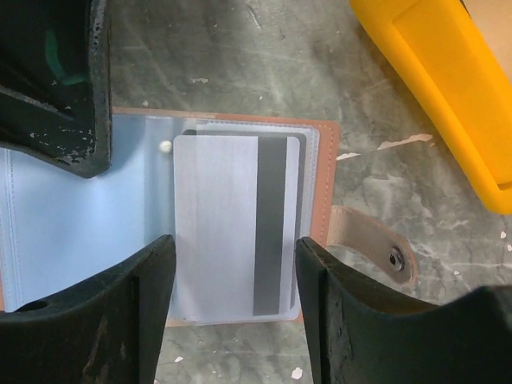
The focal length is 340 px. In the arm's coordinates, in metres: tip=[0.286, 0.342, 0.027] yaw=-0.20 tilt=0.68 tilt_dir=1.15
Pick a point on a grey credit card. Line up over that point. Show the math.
Grey credit card: at (225, 225)
Going straight down, the gripper lands at: (240, 235)
Offset right in the image ≈ -0.007 m
Offset up in the image ≈ 0.005 m
Image right, in the arm's axes = (cos(yaw), sin(yaw)) = (cos(-0.20), sin(-0.20)) = (0.980, -0.199)
Image up, in the arm's axes = (-sin(yaw), cos(yaw)) = (0.199, 0.980)
Move = offset right · image right + offset up · image up = -0.007 · (0.980, -0.199) + 0.005 · (0.199, 0.980) = (-0.006, 0.006) m
Goal = tip + move = (0.286, 0.342) + (-0.006, 0.006) = (0.280, 0.348) m
Distance to move = √((-0.006)² + 0.006²) = 0.008 m
Lined up before moving (within 0.02 m)? 0.008 < 0.02, so yes
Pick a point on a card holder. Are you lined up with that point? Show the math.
Card holder: at (60, 220)
Going straight down, the gripper lands at: (240, 235)
Offset right in the image ≈ -0.078 m
Offset up in the image ≈ 0.008 m
Image right, in the arm's axes = (cos(yaw), sin(yaw)) = (cos(-0.20), sin(-0.20)) = (0.980, -0.199)
Image up, in the arm's axes = (-sin(yaw), cos(yaw)) = (0.199, 0.980)
Move = offset right · image right + offset up · image up = -0.078 · (0.980, -0.199) + 0.008 · (0.199, 0.980) = (-0.075, 0.023) m
Goal = tip + move = (0.286, 0.342) + (-0.075, 0.023) = (0.211, 0.365) m
Distance to move = √((-0.075)² + 0.023²) = 0.078 m
Lined up (within 0.02 m)? 0.078 ≥ 0.02, so no
